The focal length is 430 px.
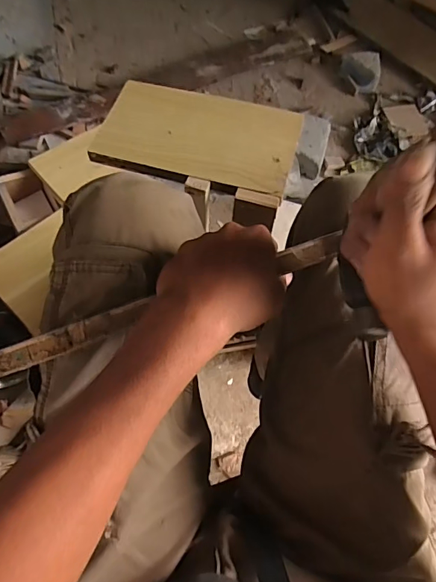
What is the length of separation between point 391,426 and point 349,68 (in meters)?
1.447

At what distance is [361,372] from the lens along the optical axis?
0.363 m

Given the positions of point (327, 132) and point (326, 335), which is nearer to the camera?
point (326, 335)

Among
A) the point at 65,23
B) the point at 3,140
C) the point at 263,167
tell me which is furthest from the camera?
the point at 65,23

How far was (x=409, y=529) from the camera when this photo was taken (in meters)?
0.355

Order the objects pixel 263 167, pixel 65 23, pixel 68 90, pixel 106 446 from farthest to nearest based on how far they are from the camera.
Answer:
pixel 65 23, pixel 68 90, pixel 263 167, pixel 106 446

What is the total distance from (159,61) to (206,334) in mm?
1484

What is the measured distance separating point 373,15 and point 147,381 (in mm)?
1845

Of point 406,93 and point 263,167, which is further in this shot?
point 406,93

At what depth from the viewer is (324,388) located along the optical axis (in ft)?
1.241

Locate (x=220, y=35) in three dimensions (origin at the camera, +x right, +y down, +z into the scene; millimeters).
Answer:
(8, -924, 1570)

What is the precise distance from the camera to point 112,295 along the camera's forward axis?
350mm

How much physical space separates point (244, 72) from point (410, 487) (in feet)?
4.732

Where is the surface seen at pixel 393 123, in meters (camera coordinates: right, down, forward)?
(0.557, -0.530, 1.375)

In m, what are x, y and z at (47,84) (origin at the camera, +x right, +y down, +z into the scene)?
(-0.560, -0.678, 1.421)

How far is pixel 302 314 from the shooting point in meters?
0.411

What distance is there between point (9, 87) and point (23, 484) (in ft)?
4.897

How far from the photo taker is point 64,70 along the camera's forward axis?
57.59 inches

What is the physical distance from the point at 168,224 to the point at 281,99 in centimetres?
124.5

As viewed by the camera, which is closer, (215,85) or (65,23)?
(215,85)

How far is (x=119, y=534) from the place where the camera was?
0.326 m

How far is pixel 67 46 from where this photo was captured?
153.1 centimetres

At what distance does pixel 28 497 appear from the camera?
0.229m
